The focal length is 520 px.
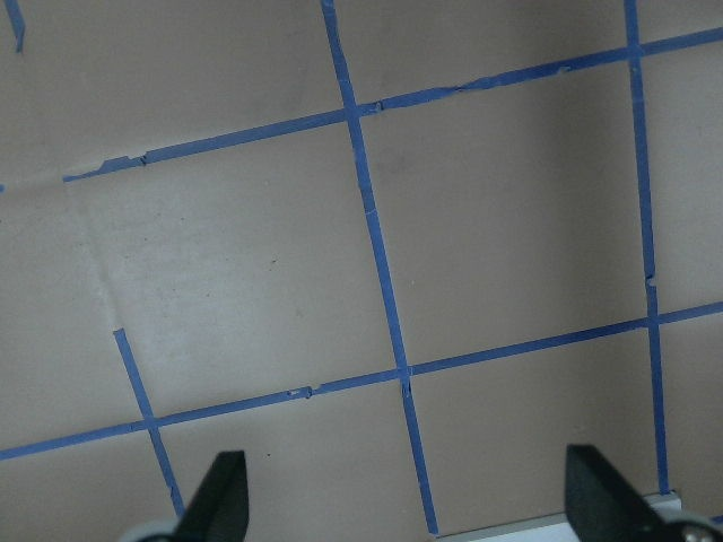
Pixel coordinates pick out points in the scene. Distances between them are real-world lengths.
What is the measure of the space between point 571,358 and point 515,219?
15.0cm

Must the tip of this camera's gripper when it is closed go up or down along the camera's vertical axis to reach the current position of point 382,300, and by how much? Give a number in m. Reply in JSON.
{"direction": "up", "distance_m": 0.032}

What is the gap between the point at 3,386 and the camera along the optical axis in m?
0.492

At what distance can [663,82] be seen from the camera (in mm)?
437

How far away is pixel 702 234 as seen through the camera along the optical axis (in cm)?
47.5

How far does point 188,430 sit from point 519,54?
0.453 m

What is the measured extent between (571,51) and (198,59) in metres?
0.302

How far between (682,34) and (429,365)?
0.354 metres

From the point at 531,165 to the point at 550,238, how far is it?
0.069 m

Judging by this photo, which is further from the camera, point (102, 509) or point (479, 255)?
point (102, 509)

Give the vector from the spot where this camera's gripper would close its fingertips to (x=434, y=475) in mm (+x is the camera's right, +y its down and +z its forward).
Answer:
(60, 150, 375)

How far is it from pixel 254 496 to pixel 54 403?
0.213 metres

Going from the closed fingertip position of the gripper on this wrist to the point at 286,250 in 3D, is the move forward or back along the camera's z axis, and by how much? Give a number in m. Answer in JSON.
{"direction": "forward", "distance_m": 0.305}

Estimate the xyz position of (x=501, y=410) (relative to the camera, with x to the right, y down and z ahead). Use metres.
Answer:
(0.136, 0.135, 0.517)

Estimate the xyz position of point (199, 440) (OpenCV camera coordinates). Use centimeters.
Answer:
(-16.0, 16.5, 51.4)

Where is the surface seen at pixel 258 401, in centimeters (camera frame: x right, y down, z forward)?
(-10.1, 12.3, 50.4)

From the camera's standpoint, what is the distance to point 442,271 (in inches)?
18.73

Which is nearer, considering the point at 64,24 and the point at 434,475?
the point at 64,24

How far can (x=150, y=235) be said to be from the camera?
0.457 metres

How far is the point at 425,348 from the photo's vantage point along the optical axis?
1.627ft

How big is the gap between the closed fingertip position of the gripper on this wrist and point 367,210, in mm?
318

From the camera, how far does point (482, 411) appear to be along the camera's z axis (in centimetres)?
51.7

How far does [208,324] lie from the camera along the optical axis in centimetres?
48.2

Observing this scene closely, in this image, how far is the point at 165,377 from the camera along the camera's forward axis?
0.494 meters

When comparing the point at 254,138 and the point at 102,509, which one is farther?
the point at 102,509
